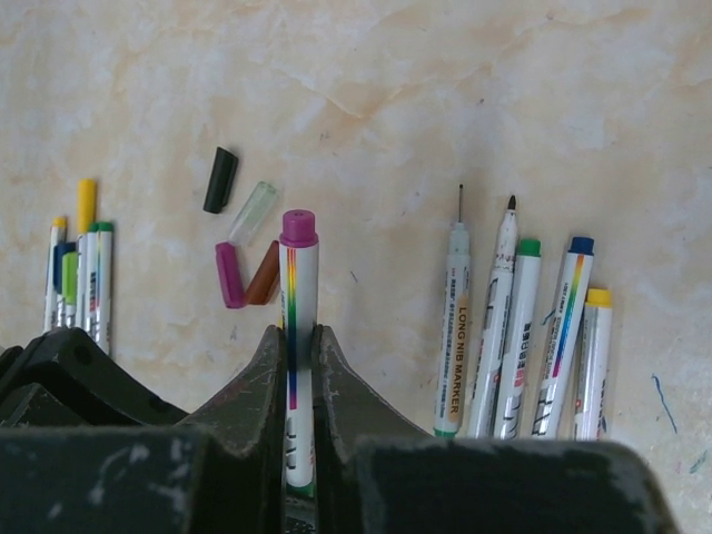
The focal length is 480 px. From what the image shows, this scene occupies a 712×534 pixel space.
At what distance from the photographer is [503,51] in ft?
0.79

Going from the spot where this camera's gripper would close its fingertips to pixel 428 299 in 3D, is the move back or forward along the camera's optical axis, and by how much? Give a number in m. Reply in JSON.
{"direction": "forward", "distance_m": 0.105}

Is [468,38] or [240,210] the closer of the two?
[468,38]

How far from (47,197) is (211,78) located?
18.9 cm

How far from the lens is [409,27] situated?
0.850ft

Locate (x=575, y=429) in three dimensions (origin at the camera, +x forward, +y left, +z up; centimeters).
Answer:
(22.3, -9.8, -7.4)

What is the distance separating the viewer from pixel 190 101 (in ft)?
1.05

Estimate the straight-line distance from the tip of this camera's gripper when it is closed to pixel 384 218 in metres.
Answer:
0.13

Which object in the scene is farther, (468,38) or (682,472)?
(468,38)

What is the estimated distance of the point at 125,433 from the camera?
1.31 inches

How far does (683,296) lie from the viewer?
0.21 meters

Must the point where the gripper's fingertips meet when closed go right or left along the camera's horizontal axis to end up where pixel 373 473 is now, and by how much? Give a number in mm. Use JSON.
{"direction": "right", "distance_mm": 17}

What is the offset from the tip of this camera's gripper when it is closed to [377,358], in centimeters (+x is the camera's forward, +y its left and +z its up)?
(11.6, -2.7, -2.9)

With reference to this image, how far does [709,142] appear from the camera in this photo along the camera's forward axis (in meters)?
0.21

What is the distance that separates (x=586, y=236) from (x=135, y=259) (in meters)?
0.29

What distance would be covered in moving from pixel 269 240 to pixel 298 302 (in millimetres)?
171

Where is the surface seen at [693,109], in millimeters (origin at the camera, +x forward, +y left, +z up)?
(210, -140, 65)

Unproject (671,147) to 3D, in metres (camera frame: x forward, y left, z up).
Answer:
(0.213, -0.132, 0.050)

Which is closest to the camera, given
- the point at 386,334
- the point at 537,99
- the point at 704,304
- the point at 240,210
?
the point at 704,304

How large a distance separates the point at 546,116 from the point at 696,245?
0.08m

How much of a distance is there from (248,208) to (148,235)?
9.5cm

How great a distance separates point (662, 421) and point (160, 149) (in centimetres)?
32.8

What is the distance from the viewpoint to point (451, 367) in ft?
0.78

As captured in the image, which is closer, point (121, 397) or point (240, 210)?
point (121, 397)

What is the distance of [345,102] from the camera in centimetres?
27.3

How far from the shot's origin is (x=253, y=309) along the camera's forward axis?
297mm

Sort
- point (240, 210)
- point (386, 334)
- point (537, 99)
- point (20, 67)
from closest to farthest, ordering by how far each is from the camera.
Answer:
point (537, 99)
point (386, 334)
point (240, 210)
point (20, 67)
